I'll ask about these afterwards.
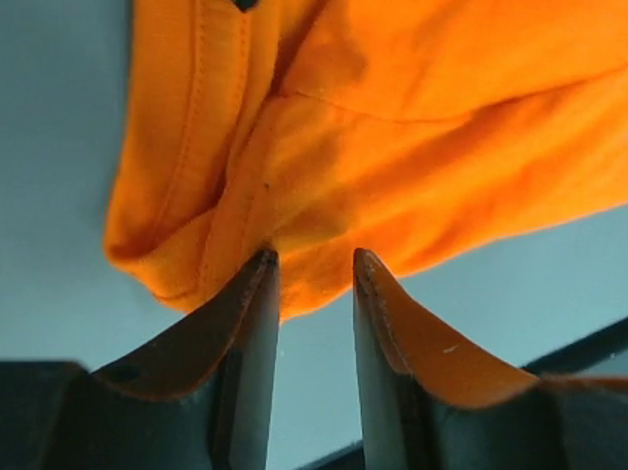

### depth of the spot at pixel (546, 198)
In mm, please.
187

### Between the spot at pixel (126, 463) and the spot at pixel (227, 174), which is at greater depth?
spot at pixel (227, 174)

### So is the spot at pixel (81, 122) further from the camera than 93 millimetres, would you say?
Yep

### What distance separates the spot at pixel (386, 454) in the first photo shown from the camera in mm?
71

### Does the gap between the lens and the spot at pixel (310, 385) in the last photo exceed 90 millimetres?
Yep

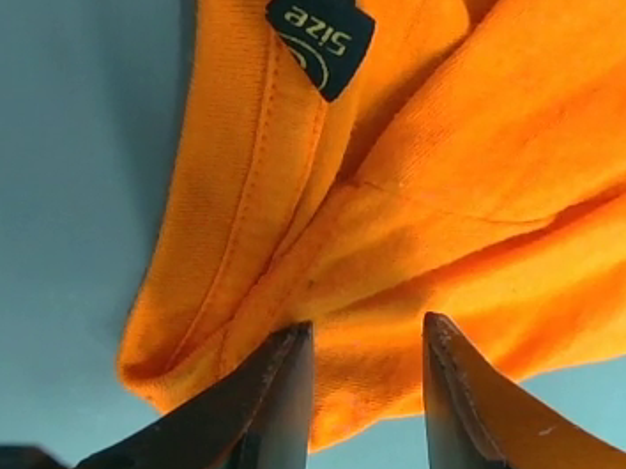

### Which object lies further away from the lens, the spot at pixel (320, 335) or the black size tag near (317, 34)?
spot at pixel (320, 335)

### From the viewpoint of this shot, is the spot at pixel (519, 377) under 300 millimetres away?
Yep

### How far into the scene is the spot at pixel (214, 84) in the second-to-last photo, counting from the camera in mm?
118

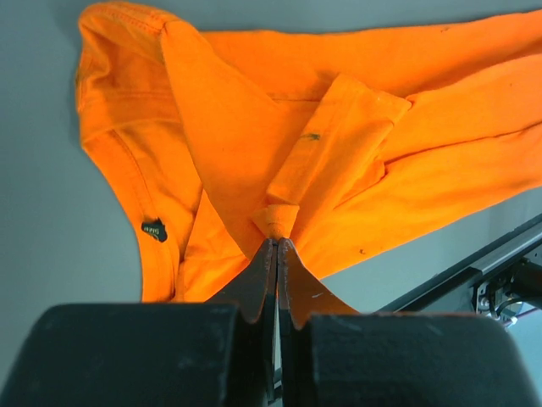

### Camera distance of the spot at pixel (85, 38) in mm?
193

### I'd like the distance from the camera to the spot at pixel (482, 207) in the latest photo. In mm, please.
429

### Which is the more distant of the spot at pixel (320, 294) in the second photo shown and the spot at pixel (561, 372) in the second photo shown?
spot at pixel (561, 372) in the second photo shown

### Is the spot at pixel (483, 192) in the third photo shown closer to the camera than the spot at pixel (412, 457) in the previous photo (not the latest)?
Nope

